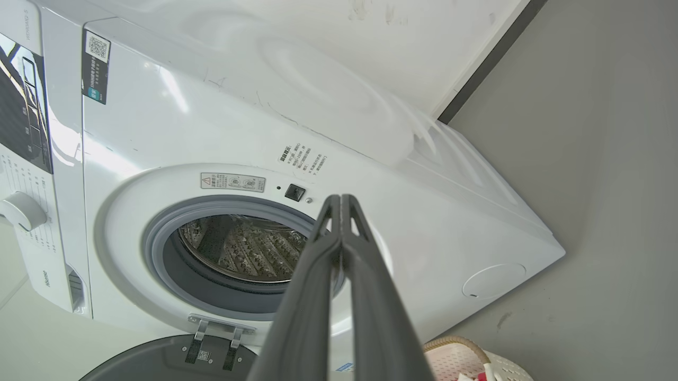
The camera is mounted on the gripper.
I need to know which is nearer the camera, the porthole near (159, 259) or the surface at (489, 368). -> surface at (489, 368)
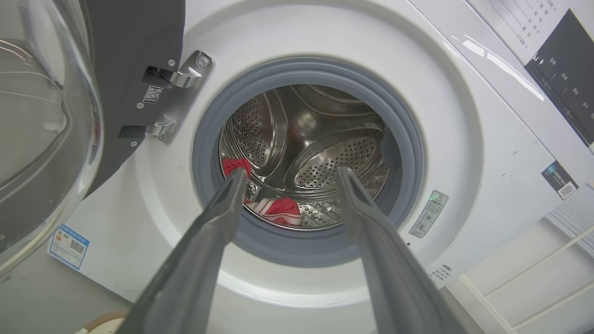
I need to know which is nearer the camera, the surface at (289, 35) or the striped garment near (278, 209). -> surface at (289, 35)
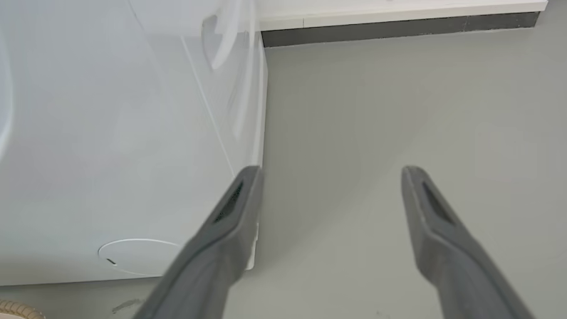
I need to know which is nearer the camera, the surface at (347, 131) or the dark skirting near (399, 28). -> surface at (347, 131)
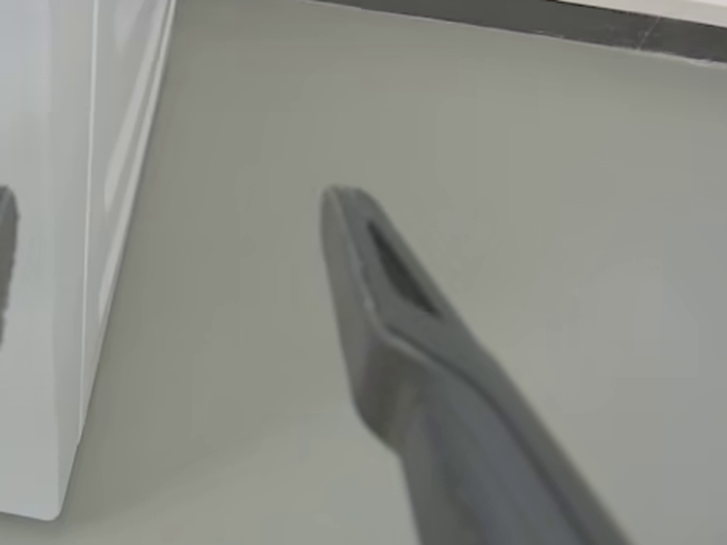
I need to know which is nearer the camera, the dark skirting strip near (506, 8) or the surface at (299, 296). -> surface at (299, 296)
